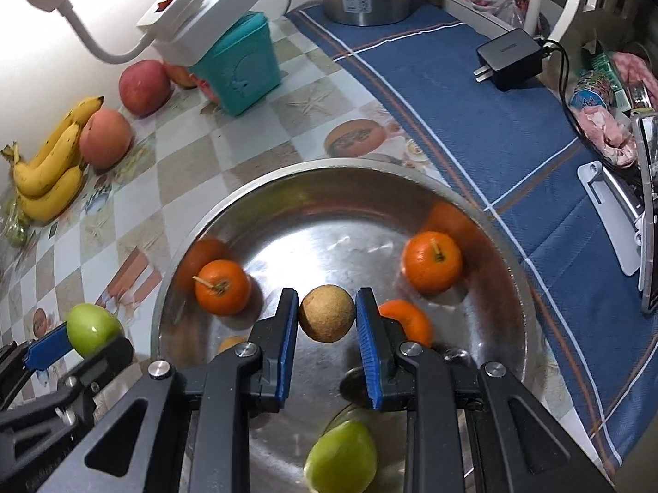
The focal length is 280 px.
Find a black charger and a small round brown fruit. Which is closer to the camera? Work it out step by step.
Black charger: at (508, 57), depth ≈ 19.8 cm
Small round brown fruit: at (326, 314), depth ≈ 11.1 cm
Compare the depths: 11.1 < 19.8
Answer: small round brown fruit
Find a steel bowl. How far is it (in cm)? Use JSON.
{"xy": [339, 179], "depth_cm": 18.2}
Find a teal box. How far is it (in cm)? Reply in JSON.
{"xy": [242, 63], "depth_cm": 21.9}
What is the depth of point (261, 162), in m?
0.23
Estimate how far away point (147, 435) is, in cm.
4.1
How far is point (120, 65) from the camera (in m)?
0.29
